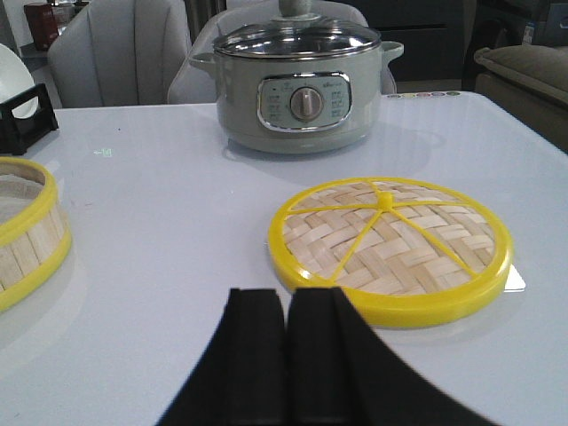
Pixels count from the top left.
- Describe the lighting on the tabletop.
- The tabletop is brightly and fairly evenly lit.
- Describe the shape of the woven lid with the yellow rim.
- Round and flat
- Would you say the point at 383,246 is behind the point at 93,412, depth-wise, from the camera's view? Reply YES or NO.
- YES
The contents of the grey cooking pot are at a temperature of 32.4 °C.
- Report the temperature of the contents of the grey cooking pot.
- The contents of the grey cooking pot are at 32.4 °C.
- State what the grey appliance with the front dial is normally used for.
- It is normally used for cooking food.
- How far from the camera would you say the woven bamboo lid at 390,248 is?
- around 0.363 metres
